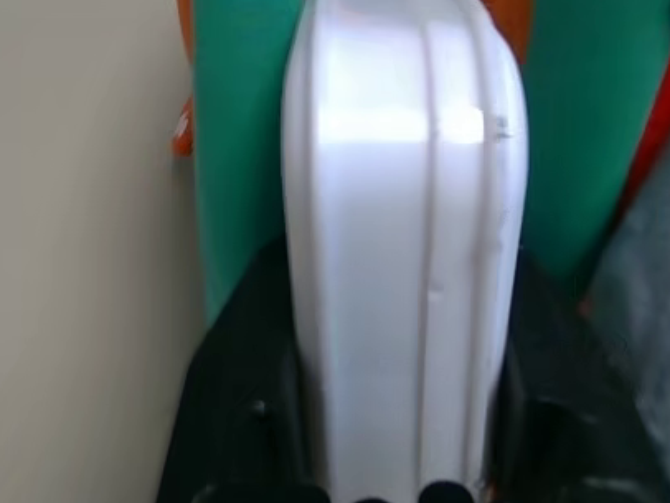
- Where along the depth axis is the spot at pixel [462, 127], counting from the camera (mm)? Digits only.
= 74
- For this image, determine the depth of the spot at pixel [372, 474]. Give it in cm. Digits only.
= 9.7
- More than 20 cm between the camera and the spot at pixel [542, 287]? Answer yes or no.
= no
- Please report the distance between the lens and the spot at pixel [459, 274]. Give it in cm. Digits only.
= 8.0
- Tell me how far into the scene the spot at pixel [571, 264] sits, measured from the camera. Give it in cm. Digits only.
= 13.4
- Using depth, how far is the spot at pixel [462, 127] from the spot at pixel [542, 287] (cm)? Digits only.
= 3.6
